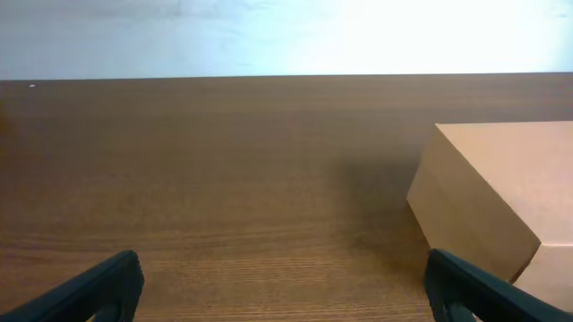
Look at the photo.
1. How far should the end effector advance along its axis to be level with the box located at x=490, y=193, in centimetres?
10.0
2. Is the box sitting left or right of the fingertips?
right
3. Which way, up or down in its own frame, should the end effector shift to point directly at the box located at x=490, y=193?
down
